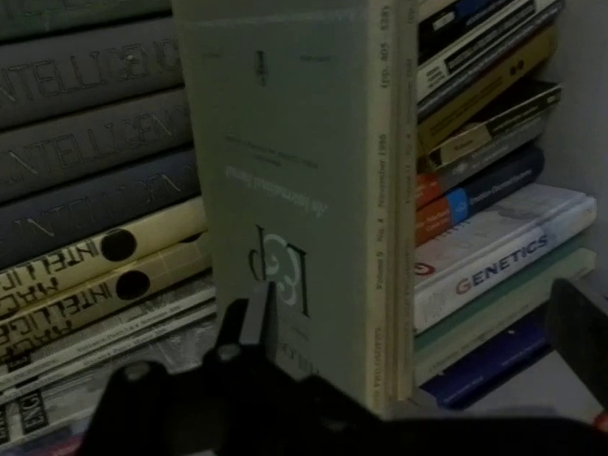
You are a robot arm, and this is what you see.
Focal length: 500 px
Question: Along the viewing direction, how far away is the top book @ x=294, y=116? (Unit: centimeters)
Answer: about 22.2 centimetres

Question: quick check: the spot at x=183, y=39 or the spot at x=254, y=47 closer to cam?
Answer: the spot at x=254, y=47

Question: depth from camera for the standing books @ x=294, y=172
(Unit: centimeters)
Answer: about 23.4 centimetres

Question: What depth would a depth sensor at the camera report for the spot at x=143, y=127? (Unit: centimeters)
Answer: about 32.7 centimetres

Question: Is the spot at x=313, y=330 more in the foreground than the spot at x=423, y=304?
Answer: yes

